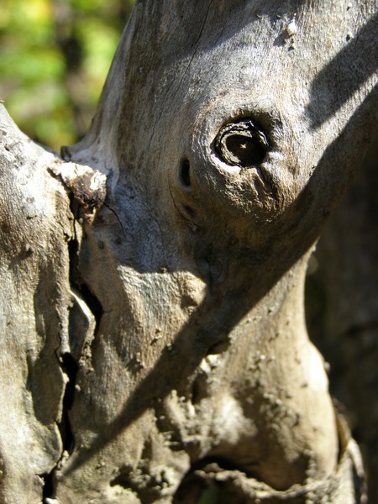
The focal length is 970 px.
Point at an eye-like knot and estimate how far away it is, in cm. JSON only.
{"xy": [241, 144], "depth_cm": 45.0}
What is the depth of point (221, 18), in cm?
47.3
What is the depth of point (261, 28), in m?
0.463
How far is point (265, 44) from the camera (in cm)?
46.3
